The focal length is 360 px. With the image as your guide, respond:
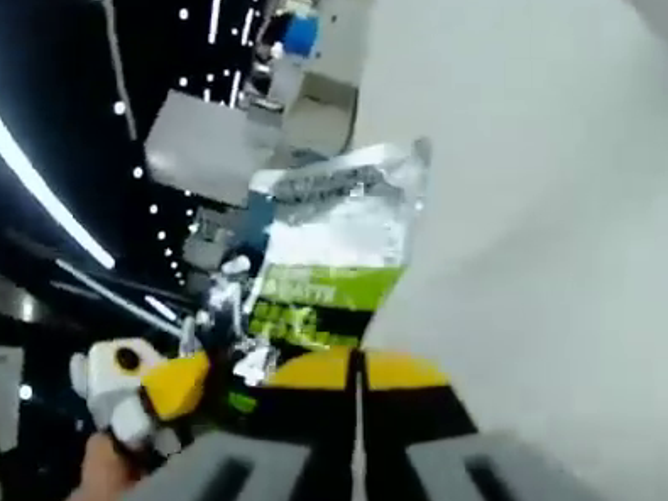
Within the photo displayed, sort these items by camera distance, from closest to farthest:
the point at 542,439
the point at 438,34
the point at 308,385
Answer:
the point at 308,385
the point at 542,439
the point at 438,34

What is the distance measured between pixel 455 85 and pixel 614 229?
202 millimetres

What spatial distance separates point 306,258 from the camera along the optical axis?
164 mm

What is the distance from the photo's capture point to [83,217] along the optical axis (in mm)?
3496

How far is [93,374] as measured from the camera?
205 millimetres

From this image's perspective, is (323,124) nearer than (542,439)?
No

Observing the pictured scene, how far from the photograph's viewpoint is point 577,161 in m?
0.133

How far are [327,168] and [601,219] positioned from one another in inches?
5.20

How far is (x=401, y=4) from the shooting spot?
46.2cm

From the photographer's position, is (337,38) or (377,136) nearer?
(377,136)

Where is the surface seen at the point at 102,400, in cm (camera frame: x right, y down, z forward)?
(-16.1, 11.2, 19.3)

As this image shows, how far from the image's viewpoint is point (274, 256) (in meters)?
0.175

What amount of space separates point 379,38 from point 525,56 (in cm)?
45.8

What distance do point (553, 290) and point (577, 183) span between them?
51mm

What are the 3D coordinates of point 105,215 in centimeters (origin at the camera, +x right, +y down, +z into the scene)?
(-307.0, -33.3, 403.2)

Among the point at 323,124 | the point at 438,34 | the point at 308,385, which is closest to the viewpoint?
the point at 308,385

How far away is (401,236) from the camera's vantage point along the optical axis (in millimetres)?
135

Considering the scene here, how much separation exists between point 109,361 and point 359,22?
261.4cm

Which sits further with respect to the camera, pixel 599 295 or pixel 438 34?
pixel 438 34

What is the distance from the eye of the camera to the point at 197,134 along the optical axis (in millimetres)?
4282

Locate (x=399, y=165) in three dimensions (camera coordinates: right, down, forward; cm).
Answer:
(3.0, -3.9, 15.6)

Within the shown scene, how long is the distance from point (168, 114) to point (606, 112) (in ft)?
16.666

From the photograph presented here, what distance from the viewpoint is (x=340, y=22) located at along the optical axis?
7.127 feet
